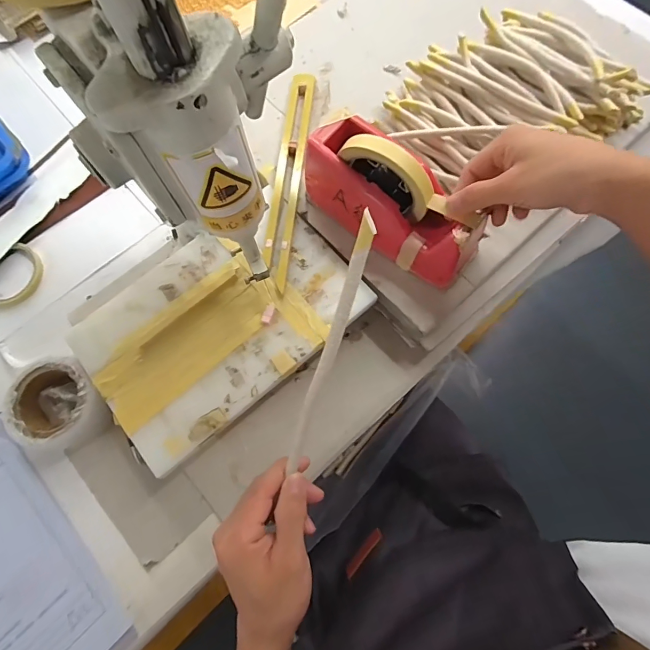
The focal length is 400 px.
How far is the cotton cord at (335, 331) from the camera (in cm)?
27.1
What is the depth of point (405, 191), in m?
0.38
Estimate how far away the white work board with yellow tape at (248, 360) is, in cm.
45.5
